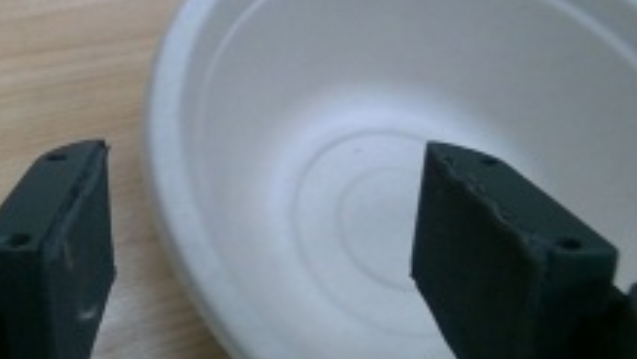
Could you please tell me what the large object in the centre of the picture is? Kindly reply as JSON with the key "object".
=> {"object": "bowl"}
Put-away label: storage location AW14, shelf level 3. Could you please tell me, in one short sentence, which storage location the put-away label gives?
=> The storage location is AW14.
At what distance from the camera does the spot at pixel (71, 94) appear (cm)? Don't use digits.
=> sixteen centimetres
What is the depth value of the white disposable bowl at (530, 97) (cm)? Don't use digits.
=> eighteen centimetres
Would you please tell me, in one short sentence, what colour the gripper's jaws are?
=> The gripper's jaws are black.
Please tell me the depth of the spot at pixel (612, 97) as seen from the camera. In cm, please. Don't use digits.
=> seventeen centimetres
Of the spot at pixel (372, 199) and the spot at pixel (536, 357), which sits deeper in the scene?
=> the spot at pixel (372, 199)
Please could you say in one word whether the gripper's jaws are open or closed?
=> Open
